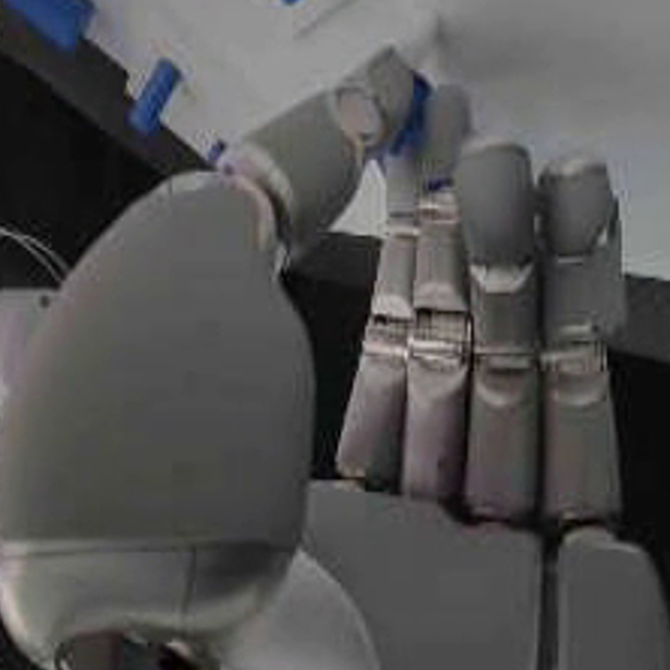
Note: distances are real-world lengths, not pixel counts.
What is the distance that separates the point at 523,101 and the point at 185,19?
166 millimetres

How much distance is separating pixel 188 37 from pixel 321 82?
76 millimetres

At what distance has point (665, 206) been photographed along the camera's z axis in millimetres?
122

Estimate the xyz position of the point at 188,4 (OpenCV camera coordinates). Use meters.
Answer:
(-0.072, -0.126, 0.162)

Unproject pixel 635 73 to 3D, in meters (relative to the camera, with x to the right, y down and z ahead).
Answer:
(0.088, -0.056, 0.088)

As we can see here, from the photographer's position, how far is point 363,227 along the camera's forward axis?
33.7 centimetres

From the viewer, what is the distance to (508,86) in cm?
12.1

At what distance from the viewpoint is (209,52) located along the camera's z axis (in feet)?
0.610

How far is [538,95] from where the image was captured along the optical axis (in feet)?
0.385

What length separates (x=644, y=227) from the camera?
0.139 metres

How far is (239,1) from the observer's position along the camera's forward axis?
0.465 feet

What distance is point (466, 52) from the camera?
0.118m

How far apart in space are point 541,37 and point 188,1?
0.522 ft

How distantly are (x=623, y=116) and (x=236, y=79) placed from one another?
0.185 m

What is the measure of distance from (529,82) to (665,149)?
0.166ft

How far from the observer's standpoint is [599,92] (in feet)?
0.332

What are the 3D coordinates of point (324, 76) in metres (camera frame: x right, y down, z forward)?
(-0.005, -0.093, 0.169)
